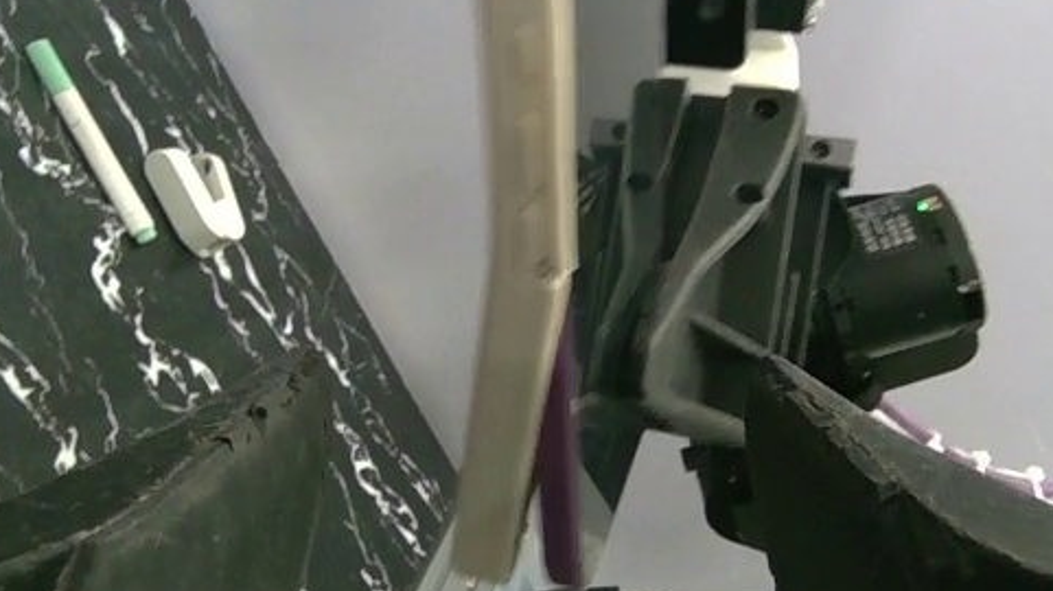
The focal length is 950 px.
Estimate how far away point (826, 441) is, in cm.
10.8
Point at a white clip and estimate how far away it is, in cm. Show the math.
Location: (189, 180)
Edges: (175, 149), (225, 248)
Size in the image = sqrt((225 - 175)^2 + (248 - 149)^2) = 111 px
True size ≈ 6.6 cm
Distance = focal length * true size / size in the image = 950 * 6.6 / 111 = 56.5 cm
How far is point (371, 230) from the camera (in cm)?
76.7
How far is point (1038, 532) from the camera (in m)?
0.078
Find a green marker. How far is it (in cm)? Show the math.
Location: (42, 53)
Edges: (34, 43), (150, 242)
Size in the image = sqrt((150 - 34)^2 + (242 - 43)^2) = 230 px
True size ≈ 12.3 cm
Distance = focal length * true size / size in the image = 950 * 12.3 / 230 = 50.8 cm
